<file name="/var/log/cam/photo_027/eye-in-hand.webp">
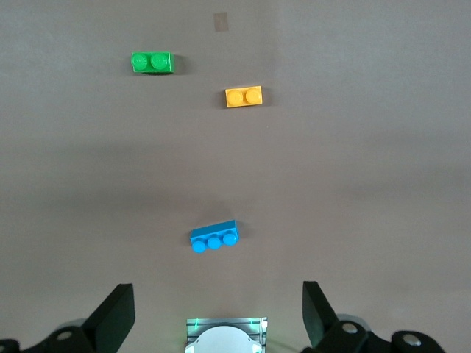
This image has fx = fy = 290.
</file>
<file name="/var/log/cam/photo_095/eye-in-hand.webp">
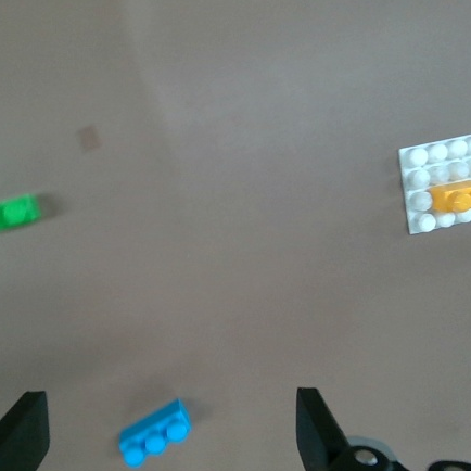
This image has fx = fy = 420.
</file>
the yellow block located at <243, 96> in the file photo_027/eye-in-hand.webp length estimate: 65 mm.
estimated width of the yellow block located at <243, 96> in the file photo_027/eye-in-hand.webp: 32 mm.
